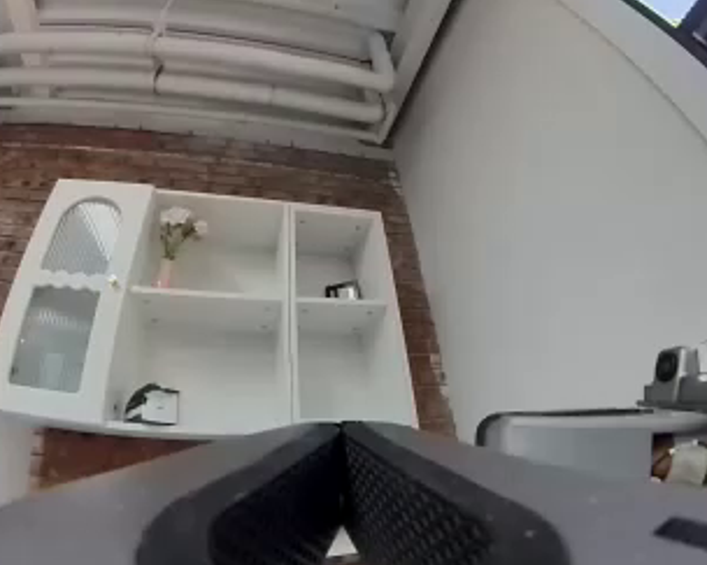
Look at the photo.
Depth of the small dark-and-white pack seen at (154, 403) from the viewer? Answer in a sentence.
Its depth is about 26.8 inches.
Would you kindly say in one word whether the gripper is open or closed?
Closed
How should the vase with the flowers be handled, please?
Gently, keeping it upright
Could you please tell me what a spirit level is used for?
Checking that surfaces are level
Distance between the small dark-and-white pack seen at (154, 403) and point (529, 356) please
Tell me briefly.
Somewhere around 37.9 inches.
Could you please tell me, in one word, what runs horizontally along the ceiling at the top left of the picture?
Pipes
